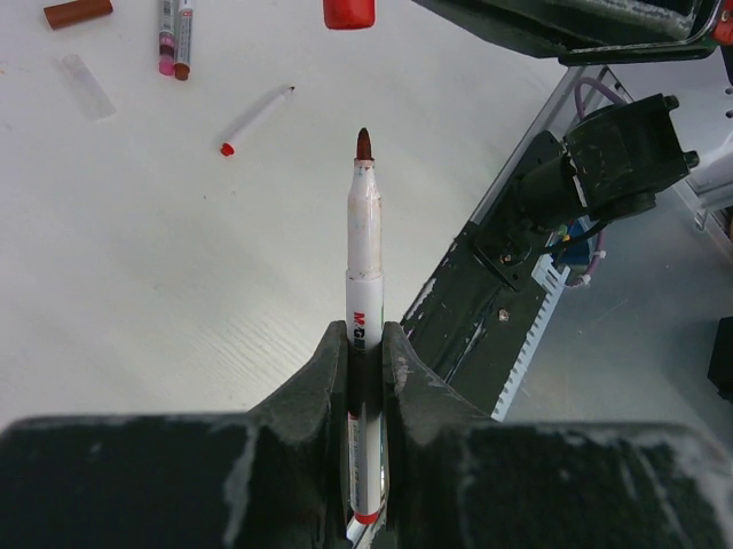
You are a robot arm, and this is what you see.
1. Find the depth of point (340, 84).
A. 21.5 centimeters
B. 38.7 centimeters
B
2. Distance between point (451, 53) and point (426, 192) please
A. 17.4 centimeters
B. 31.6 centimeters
A
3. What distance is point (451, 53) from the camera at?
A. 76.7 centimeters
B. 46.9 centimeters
B
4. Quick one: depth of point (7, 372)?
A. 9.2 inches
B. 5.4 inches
A
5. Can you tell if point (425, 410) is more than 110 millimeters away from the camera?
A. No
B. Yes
A
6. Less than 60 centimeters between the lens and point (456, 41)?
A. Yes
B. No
A
